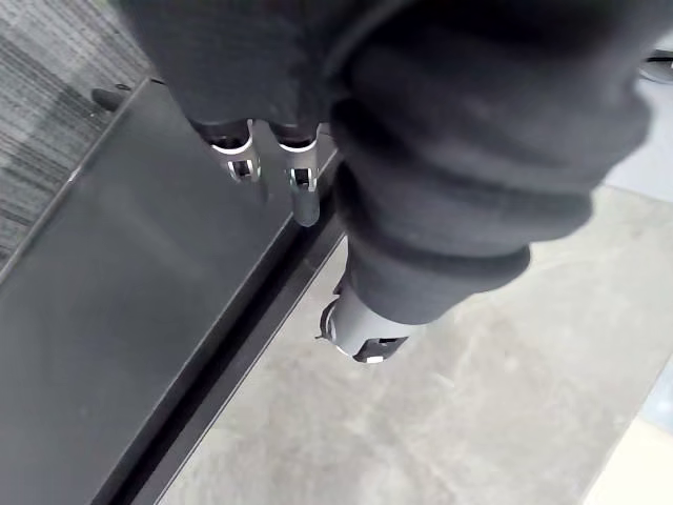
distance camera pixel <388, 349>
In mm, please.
110 mm.
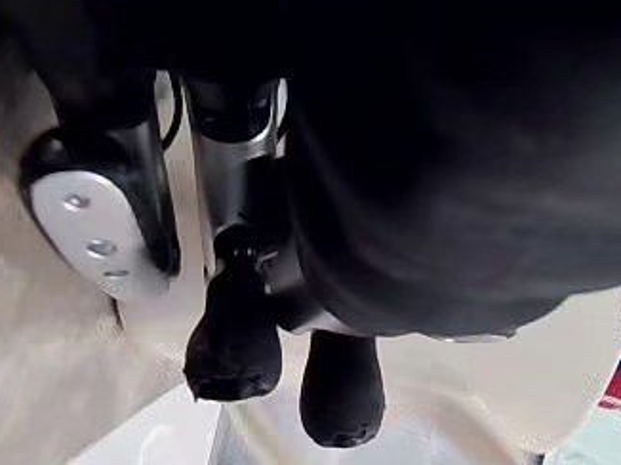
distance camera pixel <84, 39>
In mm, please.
75 mm.
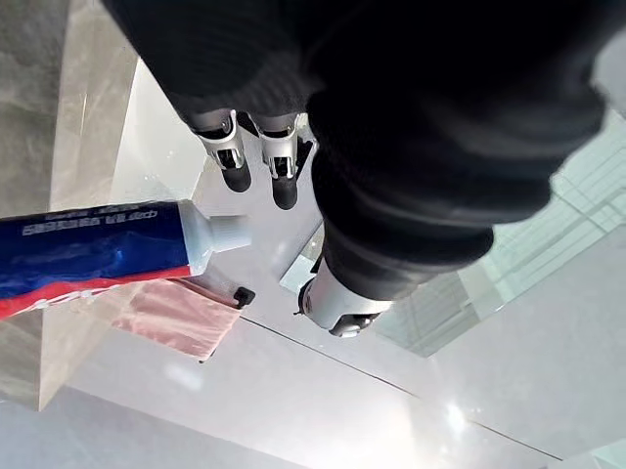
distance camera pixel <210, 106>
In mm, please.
90 mm.
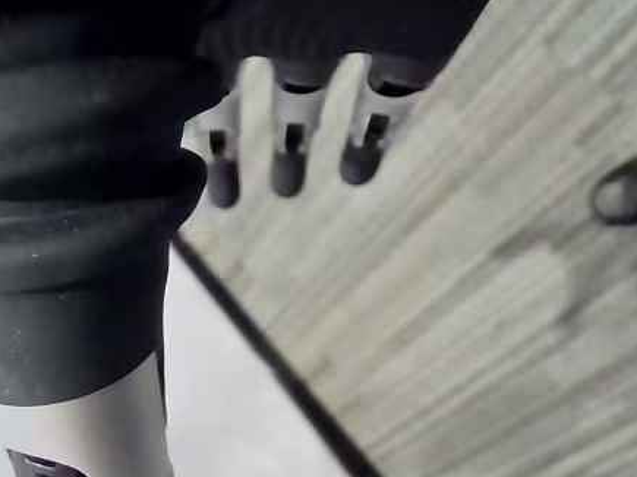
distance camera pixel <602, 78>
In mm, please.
498 mm.
